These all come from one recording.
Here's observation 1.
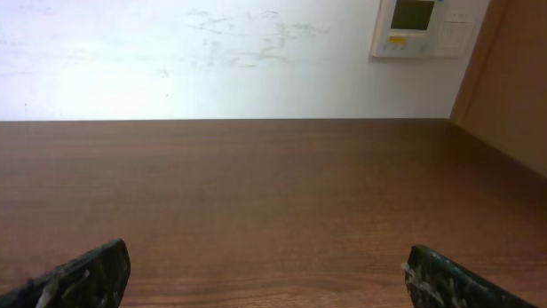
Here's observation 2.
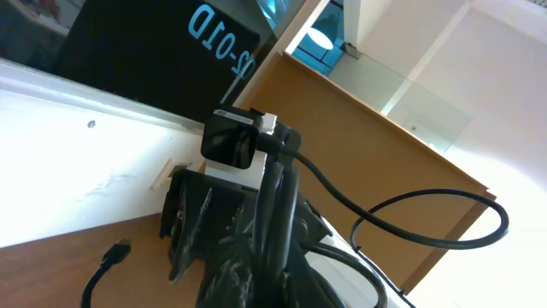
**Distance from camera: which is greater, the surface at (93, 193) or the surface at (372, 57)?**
The surface at (372, 57)

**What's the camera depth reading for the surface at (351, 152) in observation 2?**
About 96.1 cm

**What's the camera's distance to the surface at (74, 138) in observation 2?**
About 56.7 cm

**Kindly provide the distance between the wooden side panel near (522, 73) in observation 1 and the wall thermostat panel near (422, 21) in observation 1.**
About 20.0 cm

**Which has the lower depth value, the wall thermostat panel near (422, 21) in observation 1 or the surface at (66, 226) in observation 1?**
The surface at (66, 226) in observation 1

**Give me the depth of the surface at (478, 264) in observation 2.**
About 204.3 cm

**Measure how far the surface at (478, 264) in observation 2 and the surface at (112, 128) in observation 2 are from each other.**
About 251.3 cm

